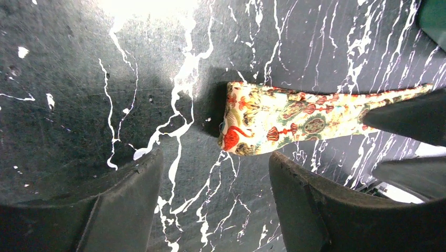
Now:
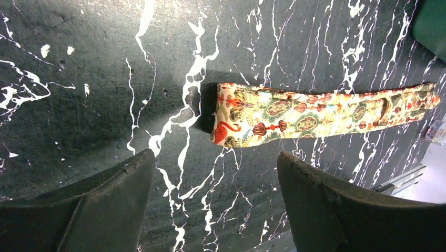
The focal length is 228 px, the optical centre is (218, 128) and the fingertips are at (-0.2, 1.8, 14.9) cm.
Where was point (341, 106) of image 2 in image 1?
[347, 108]
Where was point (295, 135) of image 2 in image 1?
[301, 138]
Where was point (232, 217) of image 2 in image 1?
[229, 225]
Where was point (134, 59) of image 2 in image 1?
[109, 61]
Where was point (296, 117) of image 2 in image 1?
[305, 119]
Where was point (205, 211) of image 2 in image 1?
[200, 223]
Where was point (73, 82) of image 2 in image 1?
[31, 93]
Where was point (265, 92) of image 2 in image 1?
[278, 92]
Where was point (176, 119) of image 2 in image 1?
[165, 128]
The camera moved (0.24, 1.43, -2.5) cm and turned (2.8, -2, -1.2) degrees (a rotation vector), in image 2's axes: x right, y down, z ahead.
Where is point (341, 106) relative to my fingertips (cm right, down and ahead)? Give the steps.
Match in image 1: (347, 108)
Lens distortion: too large to triangulate
Estimated depth ~ 27.9 cm
Right of the camera = (x - centre x) * depth / focal length = (341 - 218) * 27.9 / 228 = 15.1 cm
Down from the camera = (y - centre y) * depth / focal length = (106 - 128) * 27.9 / 228 = -2.7 cm
From the fingertips = (right, down, depth) - fingertips = (15.1, -2.7, 27.9) - (-0.2, 1.8, 14.9) = (15.3, -4.5, 13.0) cm
If I closed now, would that point be between the fingertips? no
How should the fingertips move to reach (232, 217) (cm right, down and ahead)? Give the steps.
Match in image 1: (229, 225)
Lens distortion: small
Corrected for the turn = (229, 225) rotated by (-2.8, 2, 1.2) degrees = (235, 239)
Disparity in y = 239 - 217 = 22 px
Pixels from centre = 239 - 128 = 111 px
Depth = (focal length * move down - pixels from centre * move ahead) / disparity = (228 * 1.43 - 111 * (-2.5)) / 22 = (326.04 - (-277.5)) / 22 = 603.54 / 22 = 27.4 cm
Right of the camera = (x - centre x) * depth / focal length = (232 - 218) * 27.4 / 228 = 1.7 cm
Down from the camera = (y - centre y) * depth / focal length = (217 - 128) * 27.4 / 228 = 10.7 cm
From the fingertips = (right, down, depth) - fingertips = (1.7, 10.7, 27.4) - (-0.2, 1.8, 14.9) = (1.9, 8.9, 12.5) cm
If I closed now, would that point be between the fingertips? no
